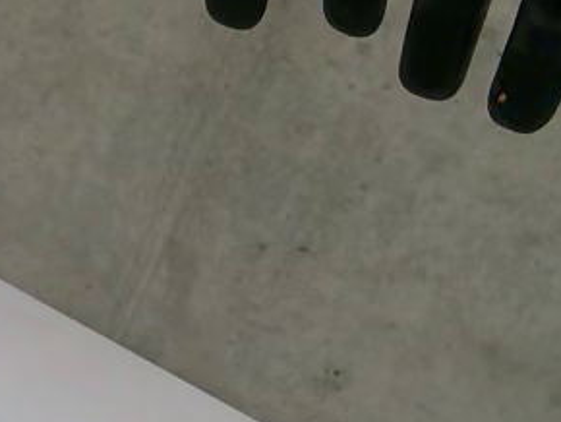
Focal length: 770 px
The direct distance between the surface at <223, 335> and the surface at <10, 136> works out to 30.4 cm.
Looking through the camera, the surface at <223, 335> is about 73.1 cm away.
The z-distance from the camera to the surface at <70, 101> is 76.4 cm.
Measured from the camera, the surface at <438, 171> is 68.3 cm away.
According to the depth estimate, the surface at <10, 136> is 78.1 cm from the camera.
